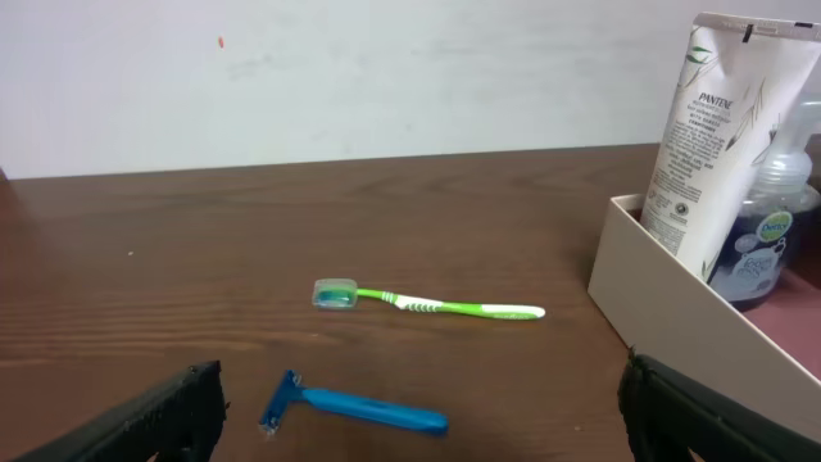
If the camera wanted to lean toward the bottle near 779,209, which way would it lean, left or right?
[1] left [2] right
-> 2
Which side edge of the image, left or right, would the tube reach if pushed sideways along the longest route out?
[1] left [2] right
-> 1
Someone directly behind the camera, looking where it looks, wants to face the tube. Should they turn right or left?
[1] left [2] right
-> 2
